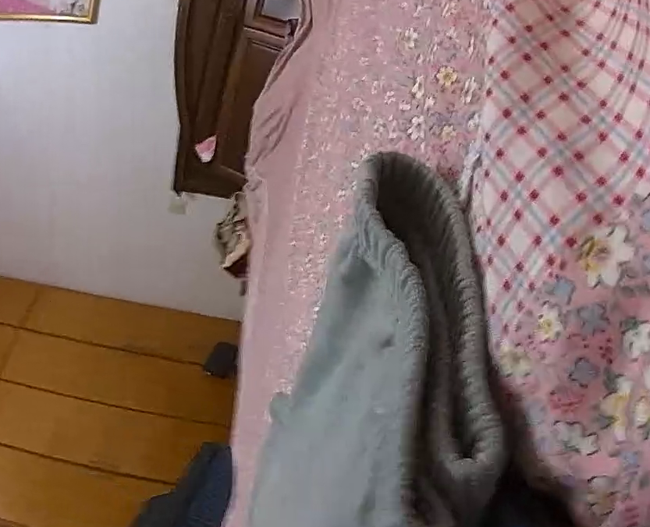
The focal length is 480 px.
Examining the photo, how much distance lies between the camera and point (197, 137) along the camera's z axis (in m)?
2.440

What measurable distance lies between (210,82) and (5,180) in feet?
4.985

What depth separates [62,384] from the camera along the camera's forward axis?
2.557 meters

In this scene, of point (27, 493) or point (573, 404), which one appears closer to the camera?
point (573, 404)

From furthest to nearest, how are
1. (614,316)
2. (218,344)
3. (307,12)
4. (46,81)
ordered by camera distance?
(218,344)
(46,81)
(307,12)
(614,316)

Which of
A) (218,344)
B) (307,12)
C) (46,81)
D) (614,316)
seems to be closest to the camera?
(614,316)

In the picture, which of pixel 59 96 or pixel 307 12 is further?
pixel 59 96

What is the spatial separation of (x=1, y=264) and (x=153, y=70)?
73.80 inches

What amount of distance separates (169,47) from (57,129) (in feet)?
2.730

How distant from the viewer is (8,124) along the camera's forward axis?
232.9 centimetres

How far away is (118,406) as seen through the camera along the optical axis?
2.588 meters

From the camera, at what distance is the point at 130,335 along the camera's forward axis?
2998 mm

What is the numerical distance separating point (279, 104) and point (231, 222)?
842 mm

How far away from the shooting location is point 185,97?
229.8cm

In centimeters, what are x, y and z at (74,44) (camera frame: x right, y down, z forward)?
(-131.0, -118.1, 210.2)

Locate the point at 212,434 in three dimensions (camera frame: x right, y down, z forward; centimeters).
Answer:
(-67.1, 98.6, 265.9)

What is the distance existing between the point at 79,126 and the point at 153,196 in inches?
24.73

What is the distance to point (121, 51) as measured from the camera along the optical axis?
216.2 cm

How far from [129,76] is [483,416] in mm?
2612

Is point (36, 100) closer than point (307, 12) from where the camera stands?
No

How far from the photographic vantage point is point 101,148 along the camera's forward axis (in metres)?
2.499

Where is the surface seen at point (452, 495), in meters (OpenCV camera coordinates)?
(0.025, 0.045, 0.085)

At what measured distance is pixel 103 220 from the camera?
2.798 metres
